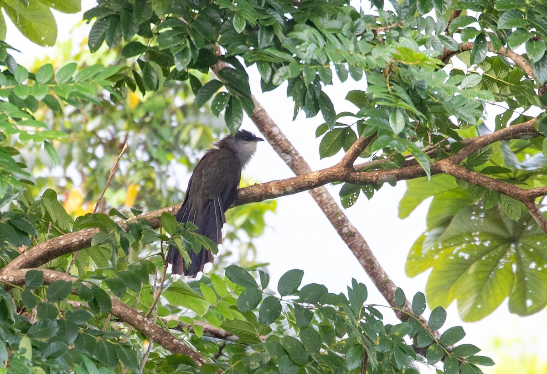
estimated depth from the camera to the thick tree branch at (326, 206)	2.2 m
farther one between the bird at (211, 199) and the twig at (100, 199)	the bird
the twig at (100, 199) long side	0.3 m
